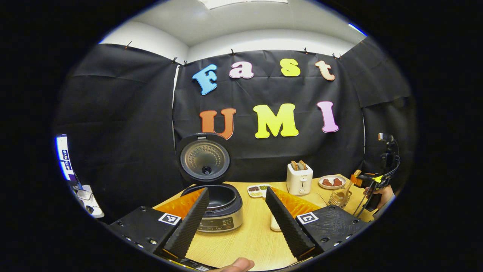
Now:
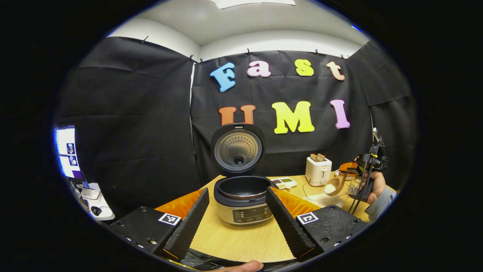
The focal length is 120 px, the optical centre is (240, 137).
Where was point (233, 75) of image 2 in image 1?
[215, 77]
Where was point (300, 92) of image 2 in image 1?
[284, 94]
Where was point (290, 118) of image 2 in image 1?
[272, 121]
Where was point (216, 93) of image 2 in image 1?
[197, 96]
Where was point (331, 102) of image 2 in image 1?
[318, 104]
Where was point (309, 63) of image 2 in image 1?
[295, 62]
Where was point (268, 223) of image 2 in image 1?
[234, 232]
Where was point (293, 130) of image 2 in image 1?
[275, 134]
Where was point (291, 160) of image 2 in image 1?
[273, 166]
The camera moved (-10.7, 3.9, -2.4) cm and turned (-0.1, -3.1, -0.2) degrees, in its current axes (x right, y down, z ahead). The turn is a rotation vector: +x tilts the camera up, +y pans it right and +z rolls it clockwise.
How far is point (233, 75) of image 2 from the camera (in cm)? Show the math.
Match in image 1: (215, 77)
Lens distortion: too large to triangulate
Depth by eye ≈ 97.7 cm
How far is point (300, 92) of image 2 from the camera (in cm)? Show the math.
Match in image 1: (284, 94)
Lens distortion: too large to triangulate
Depth by eye ≈ 85.6 cm
